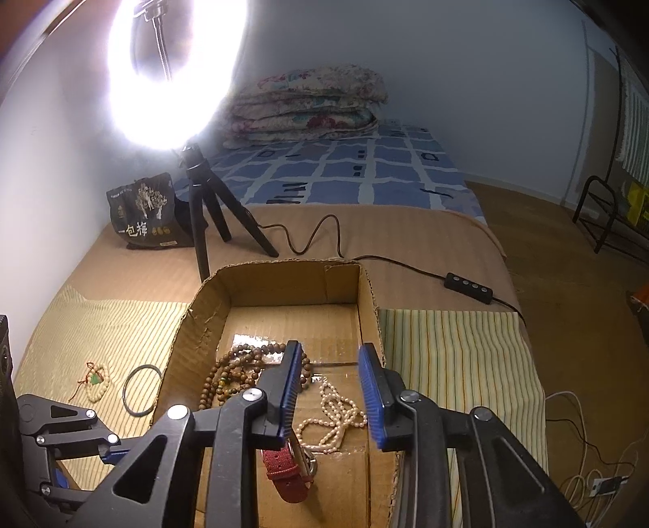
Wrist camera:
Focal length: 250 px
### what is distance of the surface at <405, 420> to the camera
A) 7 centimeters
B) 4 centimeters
A) 7 centimeters

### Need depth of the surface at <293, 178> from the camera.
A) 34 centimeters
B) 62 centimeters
B) 62 centimeters

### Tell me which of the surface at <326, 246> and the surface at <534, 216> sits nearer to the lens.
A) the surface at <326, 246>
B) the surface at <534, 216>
A) the surface at <326, 246>

